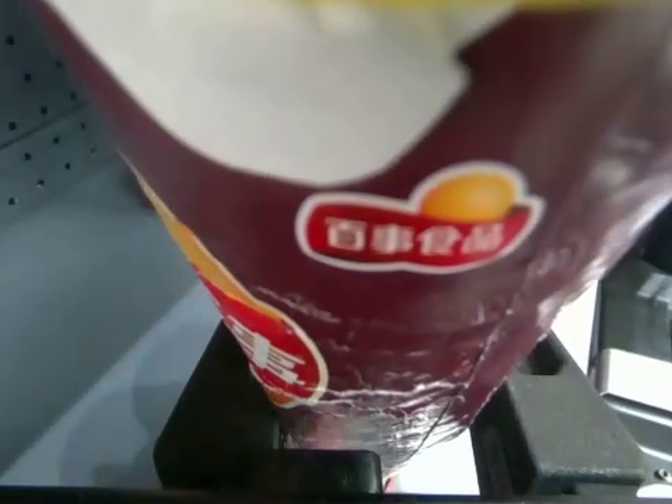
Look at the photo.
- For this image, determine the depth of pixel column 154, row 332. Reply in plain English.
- That's 28.0 centimetres.
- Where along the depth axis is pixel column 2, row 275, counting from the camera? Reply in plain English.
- It's about 30.0 centimetres away.
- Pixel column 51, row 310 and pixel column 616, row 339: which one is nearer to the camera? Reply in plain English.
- Should be pixel column 51, row 310.
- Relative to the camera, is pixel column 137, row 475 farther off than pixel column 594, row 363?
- No
